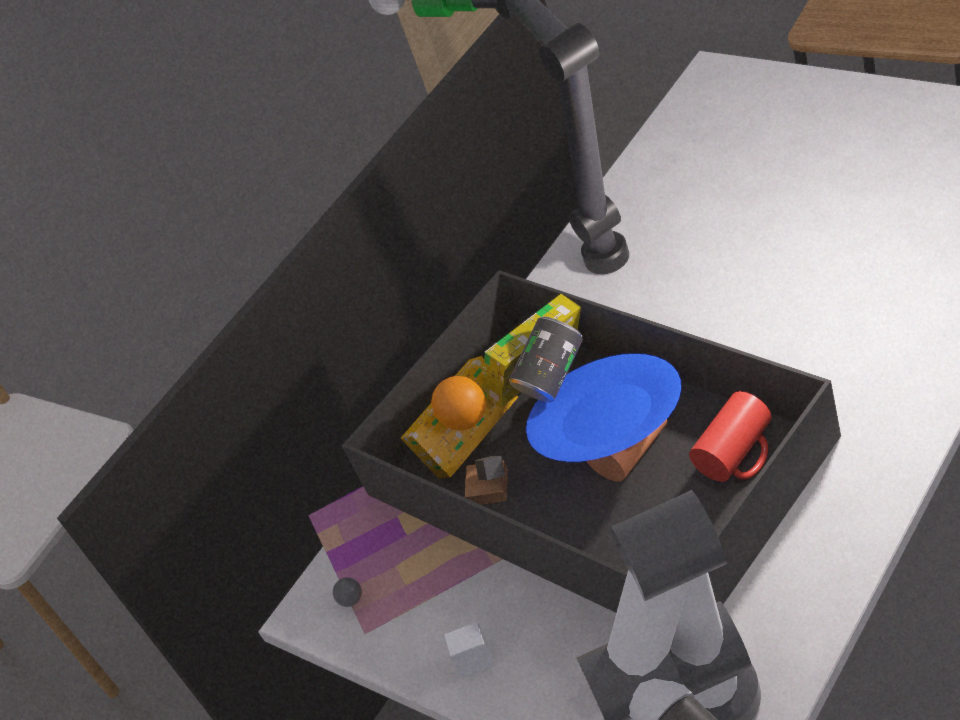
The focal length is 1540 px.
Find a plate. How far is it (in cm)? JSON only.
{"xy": [604, 408], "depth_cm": 225.8}
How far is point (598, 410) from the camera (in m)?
2.26
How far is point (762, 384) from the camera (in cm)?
222.1
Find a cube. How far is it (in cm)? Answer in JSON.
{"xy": [489, 468], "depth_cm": 226.2}
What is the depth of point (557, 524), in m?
2.23
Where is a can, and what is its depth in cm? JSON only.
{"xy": [546, 359], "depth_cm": 225.1}
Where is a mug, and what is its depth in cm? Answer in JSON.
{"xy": [732, 438], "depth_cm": 213.8}
